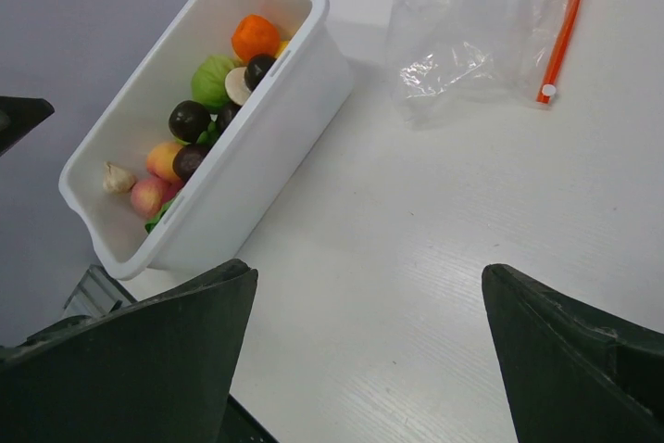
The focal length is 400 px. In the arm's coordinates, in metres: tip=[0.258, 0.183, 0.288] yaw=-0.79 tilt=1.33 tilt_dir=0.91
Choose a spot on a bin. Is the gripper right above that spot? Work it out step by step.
Bin: at (263, 120)
Going straight down, the gripper lands at: (504, 349)
Gap right in the picture: about -0.230 m
Gap up in the picture: about 0.263 m
Picture right, in the arm's axes = (cos(yaw), sin(yaw)) = (cos(-0.79), sin(-0.79)) = (0.704, -0.710)
Picture up, in the arm's axes = (-sin(yaw), cos(yaw)) = (0.710, 0.704)
Move = gap right * picture right + gap up * picture up = -0.230 * (0.704, -0.710) + 0.263 * (0.710, 0.704) = (0.025, 0.348) m
Goal = tip + move = (0.258, 0.183) + (0.025, 0.348) = (0.283, 0.531) m
Length of the move = sqrt(0.025^2 + 0.348^2) = 0.349 m
Lined up (within 0.02 m)? 0.349 >= 0.02, so no
